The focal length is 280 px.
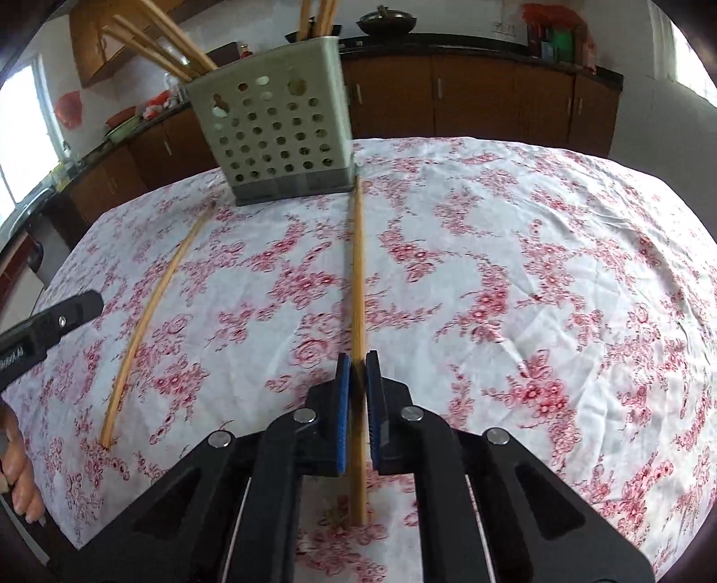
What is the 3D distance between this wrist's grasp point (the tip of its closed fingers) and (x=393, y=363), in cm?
1.7

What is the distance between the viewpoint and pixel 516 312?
0.139 m

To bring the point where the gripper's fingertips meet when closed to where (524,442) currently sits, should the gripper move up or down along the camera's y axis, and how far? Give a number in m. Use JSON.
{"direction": "down", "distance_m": 0.032}

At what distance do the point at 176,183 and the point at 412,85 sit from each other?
3.827ft

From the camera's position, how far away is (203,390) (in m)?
0.133

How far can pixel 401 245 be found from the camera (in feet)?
0.612

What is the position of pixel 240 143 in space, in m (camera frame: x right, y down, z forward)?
(-0.107, -0.135, 0.210)

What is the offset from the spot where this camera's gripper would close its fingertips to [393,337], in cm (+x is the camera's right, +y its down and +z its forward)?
(1.7, -1.3, 1.2)

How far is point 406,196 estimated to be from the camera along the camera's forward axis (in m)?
0.230

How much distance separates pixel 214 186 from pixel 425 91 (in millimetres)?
1203

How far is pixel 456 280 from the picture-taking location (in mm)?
160

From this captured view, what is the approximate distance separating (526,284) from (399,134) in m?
1.349

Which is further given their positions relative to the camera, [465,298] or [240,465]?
[465,298]

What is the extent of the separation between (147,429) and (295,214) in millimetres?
205

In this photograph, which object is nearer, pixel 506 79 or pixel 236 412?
pixel 236 412

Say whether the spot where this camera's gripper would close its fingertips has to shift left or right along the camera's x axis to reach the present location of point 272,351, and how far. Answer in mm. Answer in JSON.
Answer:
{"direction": "left", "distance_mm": 48}

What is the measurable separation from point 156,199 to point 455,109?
4.347 ft

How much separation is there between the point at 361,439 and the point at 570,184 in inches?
12.70

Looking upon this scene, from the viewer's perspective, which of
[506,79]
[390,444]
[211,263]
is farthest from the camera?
[506,79]

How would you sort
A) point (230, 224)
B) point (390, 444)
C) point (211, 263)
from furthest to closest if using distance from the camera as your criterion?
point (230, 224) > point (211, 263) > point (390, 444)

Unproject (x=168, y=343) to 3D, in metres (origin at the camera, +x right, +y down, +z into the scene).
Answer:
(-0.133, 0.037, 0.158)

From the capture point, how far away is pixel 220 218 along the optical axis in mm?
254

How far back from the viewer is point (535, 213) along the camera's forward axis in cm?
19.7

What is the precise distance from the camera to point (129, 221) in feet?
1.055

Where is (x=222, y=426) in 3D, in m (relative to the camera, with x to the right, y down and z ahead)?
(-0.070, 0.070, 0.119)

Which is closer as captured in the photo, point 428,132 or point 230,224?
point 230,224

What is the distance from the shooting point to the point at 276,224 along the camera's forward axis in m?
0.227
